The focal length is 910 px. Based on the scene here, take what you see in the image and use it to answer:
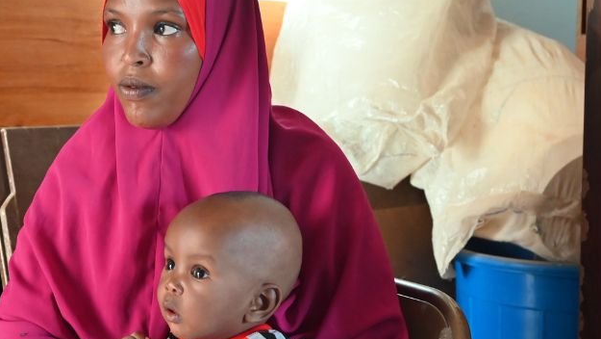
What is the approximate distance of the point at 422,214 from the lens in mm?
2362

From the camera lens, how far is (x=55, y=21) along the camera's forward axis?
2.20 meters

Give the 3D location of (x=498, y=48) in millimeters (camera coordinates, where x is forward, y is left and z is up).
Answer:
(2314, -490, 299)

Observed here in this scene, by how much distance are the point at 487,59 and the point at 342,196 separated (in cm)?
103

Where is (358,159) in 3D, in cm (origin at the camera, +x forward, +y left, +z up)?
(217, -14, 2)

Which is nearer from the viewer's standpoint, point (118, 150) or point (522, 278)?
point (118, 150)

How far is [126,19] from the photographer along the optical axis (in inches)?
51.5

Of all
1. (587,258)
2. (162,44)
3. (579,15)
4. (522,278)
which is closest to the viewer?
(162,44)

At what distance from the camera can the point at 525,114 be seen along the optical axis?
2.14 meters

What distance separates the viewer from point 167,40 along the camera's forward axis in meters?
1.30

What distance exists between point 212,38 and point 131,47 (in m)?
0.12

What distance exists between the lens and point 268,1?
266cm

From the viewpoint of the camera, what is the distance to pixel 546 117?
211 cm

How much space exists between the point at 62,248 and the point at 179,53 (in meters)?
0.36

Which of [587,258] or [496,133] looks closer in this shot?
[587,258]

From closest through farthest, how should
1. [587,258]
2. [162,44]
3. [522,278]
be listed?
[162,44]
[587,258]
[522,278]

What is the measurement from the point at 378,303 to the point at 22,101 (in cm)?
121

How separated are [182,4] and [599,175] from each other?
2.76ft

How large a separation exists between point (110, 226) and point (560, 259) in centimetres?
110

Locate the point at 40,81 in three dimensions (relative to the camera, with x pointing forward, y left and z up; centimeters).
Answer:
(219, 63, 21)

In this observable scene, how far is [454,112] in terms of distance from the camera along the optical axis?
2168 mm

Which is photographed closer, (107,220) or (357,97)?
(107,220)

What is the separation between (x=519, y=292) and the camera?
2027mm
